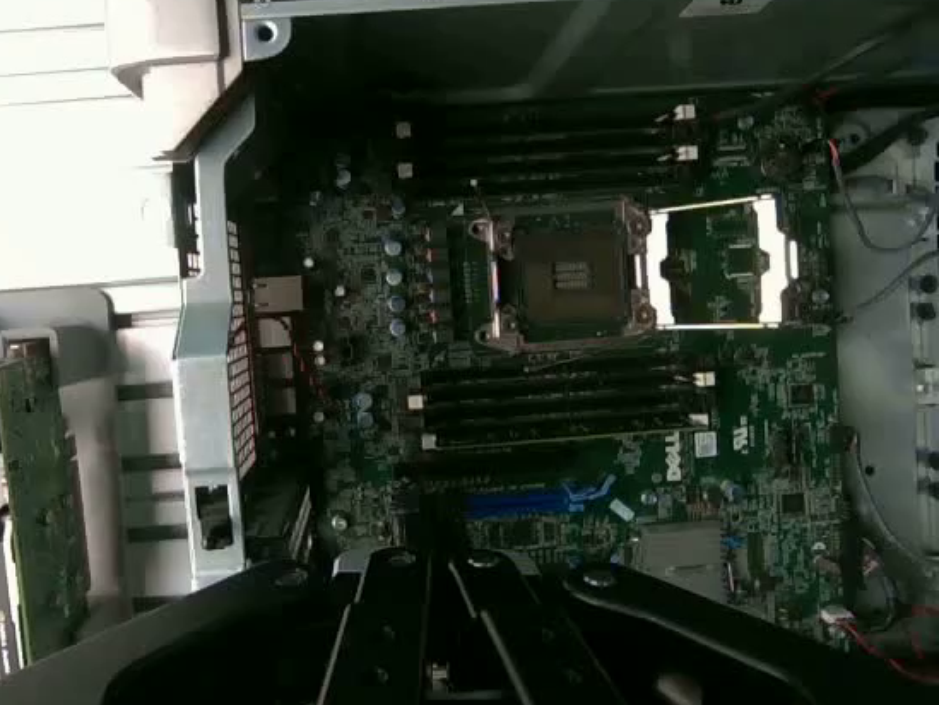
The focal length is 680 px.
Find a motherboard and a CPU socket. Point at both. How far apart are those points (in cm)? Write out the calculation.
Motherboard: pixel (560, 336), depth ≈ 35.3 cm
CPU socket: pixel (565, 267), depth ≈ 35.2 cm
Gap across the image ≈ 3.6 cm
Depth gap = 35.3 − 35.2 = 0.1 cm
Total distance = √(gap across the image² + depth gap²) = √(3.6² + 0.1²) = 3.6 cm
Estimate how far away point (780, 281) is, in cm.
30.5
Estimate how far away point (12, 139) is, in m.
0.365
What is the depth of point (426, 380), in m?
0.349
